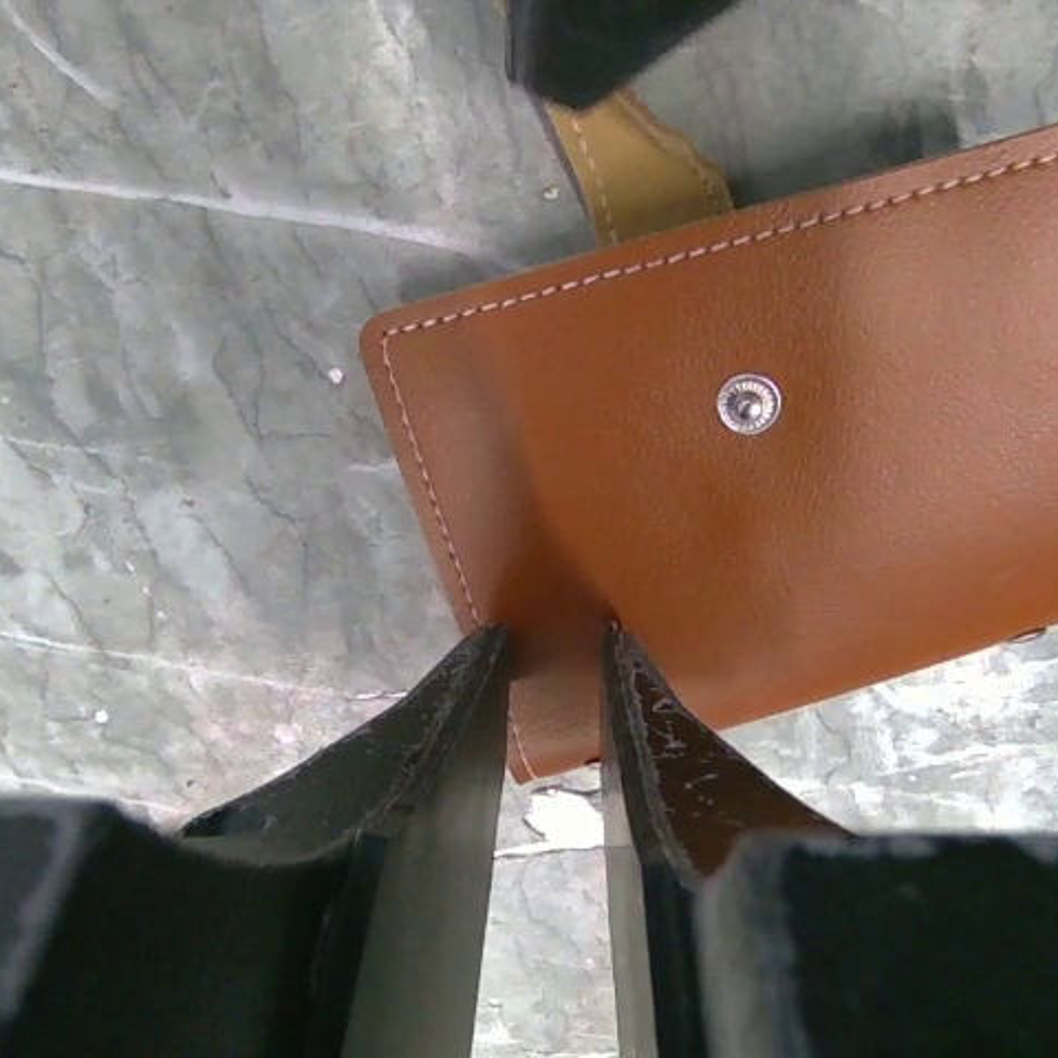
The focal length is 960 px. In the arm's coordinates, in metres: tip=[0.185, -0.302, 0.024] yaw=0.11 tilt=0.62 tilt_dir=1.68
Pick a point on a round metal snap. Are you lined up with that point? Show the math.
Round metal snap: pixel (748, 397)
Where the gripper would land, going straight down: (553, 646)
Error right in the picture ≈ 0.027 m
Error up in the picture ≈ 0.039 m
Picture right, in the arm's axes = (cos(yaw), sin(yaw)) = (cos(0.11), sin(0.11)) = (0.994, 0.110)
Picture up, in the arm's axes = (-sin(yaw), cos(yaw)) = (-0.110, 0.994)
Move = error right * picture right + error up * picture up = 0.027 * (0.994, 0.110) + 0.039 * (-0.110, 0.994) = (0.023, 0.042) m
New position = tip + move = (0.185, -0.302) + (0.023, 0.042) = (0.208, -0.260) m
Distance to move = sqrt(0.023^2 + 0.042^2) = 0.048 m
Lined up (within 0.02 m)? 0.048 >= 0.02, so no
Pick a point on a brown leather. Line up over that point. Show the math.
Brown leather: pixel (825, 552)
Where the gripper would land, going straight down: (553, 646)
Error right in the picture ≈ 0.041 m
Error up in the picture ≈ 0.016 m
Picture right, in the arm's axes = (cos(yaw), sin(yaw)) = (cos(0.11), sin(0.11)) = (0.994, 0.110)
Picture up, in the arm's axes = (-sin(yaw), cos(yaw)) = (-0.110, 0.994)
Move = error right * picture right + error up * picture up = 0.041 * (0.994, 0.110) + 0.016 * (-0.110, 0.994) = (0.039, 0.020) m
New position = tip + move = (0.185, -0.302) + (0.039, 0.020) = (0.224, -0.282) m
Distance to move = sqrt(0.039^2 + 0.020^2) = 0.044 m
Lined up already (within 0.02 m)? 0.044 >= 0.02, so no
